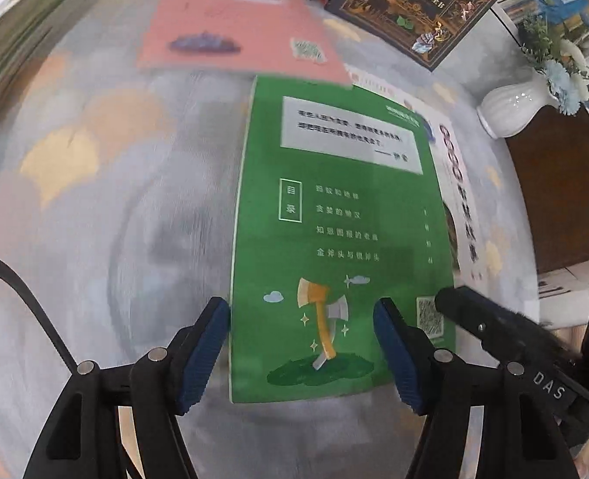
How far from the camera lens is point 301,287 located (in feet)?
0.44

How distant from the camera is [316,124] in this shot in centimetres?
16.5

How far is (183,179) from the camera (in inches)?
4.99

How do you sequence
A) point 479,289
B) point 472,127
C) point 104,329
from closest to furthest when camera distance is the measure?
point 104,329, point 479,289, point 472,127

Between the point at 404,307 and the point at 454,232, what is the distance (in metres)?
0.11

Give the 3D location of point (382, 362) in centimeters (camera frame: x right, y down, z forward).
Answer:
(5.2, 7.3, 14.1)

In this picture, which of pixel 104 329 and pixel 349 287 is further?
pixel 349 287

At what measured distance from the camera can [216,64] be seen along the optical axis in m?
0.15

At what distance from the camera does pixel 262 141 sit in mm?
147

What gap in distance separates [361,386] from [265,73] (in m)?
0.21

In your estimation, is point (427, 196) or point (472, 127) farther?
point (472, 127)

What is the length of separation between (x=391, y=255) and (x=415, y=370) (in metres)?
0.10

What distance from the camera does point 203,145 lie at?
135mm

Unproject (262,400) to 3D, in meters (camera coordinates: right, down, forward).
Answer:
(-0.016, 0.078, 0.112)

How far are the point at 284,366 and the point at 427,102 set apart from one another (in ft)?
1.07

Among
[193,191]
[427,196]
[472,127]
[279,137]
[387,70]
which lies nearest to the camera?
[193,191]

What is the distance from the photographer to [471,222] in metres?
0.23

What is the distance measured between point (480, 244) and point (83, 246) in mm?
323

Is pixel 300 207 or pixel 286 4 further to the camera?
pixel 286 4

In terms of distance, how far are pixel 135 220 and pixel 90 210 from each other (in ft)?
0.08

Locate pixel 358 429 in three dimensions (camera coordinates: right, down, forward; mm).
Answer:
(38, 116, 130)

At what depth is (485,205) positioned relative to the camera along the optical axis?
0.866 ft

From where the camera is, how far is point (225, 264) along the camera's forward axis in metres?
0.13
